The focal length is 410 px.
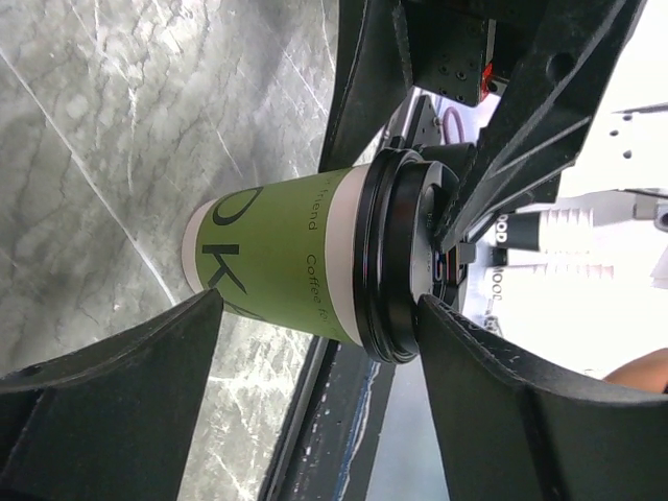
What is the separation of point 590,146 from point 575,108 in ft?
0.685

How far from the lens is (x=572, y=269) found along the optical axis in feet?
2.378

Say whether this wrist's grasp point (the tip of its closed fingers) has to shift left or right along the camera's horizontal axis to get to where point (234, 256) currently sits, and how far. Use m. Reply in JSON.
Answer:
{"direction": "left", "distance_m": 0.037}

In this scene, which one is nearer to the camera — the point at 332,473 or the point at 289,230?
the point at 289,230

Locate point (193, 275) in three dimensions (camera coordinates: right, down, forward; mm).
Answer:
(-69, 11, 202)

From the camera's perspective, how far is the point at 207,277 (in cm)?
19.5

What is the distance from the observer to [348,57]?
0.178 meters

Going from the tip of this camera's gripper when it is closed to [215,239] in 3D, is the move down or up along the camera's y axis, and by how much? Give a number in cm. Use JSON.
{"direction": "up", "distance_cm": 2.4}

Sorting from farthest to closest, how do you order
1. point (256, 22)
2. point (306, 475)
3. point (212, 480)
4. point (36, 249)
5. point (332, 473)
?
1. point (332, 473)
2. point (306, 475)
3. point (256, 22)
4. point (212, 480)
5. point (36, 249)

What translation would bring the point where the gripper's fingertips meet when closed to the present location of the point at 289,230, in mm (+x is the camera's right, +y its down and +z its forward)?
(-11, -27, 12)

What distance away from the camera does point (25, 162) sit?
0.482 feet

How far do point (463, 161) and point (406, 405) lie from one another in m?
0.271

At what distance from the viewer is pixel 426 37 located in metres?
0.191

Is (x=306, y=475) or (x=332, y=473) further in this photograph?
(x=332, y=473)

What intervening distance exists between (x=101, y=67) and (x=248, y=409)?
0.642ft

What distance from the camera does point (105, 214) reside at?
17.2 cm

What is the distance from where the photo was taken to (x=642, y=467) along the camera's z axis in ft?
0.150

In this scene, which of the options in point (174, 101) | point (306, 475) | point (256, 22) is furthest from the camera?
point (306, 475)

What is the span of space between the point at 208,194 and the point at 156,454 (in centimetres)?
14.7

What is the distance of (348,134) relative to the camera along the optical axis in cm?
19.6

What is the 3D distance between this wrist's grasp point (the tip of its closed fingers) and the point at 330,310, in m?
0.007

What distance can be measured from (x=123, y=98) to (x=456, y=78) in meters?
0.155

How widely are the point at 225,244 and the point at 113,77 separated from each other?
0.281 ft

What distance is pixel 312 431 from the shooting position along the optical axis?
1.000 feet

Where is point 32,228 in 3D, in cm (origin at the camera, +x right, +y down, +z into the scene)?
(-11.1, -0.9, 14.9)

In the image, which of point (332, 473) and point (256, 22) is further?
point (332, 473)

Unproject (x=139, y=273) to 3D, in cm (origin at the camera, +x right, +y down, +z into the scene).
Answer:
(-8.8, 1.0, 18.6)
